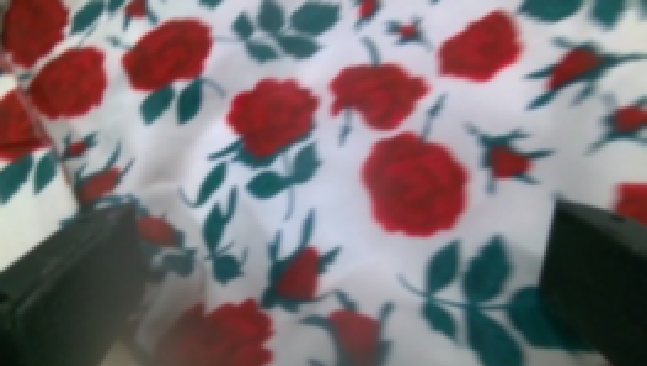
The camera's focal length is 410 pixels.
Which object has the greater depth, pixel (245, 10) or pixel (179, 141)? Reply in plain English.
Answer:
Pixel (245, 10) is farther.
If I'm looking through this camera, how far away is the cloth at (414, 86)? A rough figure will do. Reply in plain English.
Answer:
I'd say 14 cm.
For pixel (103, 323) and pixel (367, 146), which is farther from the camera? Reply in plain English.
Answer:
That would be pixel (367, 146).
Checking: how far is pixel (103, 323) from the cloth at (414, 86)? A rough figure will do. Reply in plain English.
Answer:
Approximately 11 cm.
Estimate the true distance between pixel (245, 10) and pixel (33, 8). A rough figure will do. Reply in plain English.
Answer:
Roughly 10 cm in a straight line.
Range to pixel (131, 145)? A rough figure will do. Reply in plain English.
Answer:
14 cm.
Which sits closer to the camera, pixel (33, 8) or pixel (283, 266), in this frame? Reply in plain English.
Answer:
Pixel (283, 266) is nearer the lens.
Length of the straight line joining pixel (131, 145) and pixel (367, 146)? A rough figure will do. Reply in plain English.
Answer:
approx 8 cm
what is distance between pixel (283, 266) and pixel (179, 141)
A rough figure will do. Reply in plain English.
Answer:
Looks like 6 cm.
